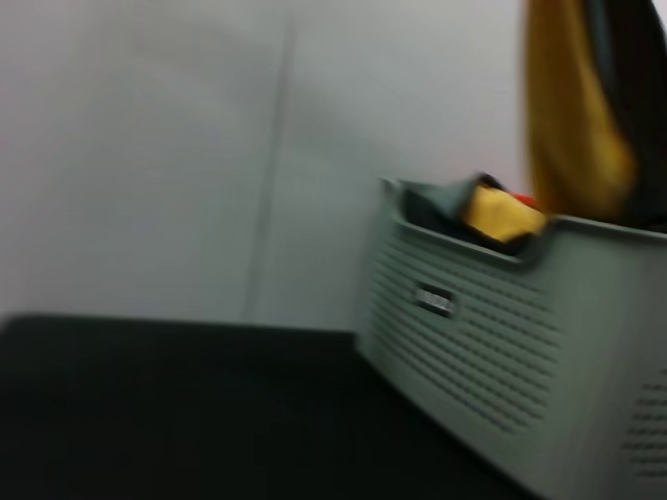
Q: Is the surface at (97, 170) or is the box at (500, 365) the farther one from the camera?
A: The surface at (97, 170).
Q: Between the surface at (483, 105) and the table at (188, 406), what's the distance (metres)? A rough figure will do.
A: 0.47m.
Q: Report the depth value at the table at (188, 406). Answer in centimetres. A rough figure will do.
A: 49cm.
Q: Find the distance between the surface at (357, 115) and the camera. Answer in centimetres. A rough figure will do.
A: 68cm.
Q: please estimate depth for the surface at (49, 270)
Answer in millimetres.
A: 609mm.
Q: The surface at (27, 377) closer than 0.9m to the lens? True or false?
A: True.
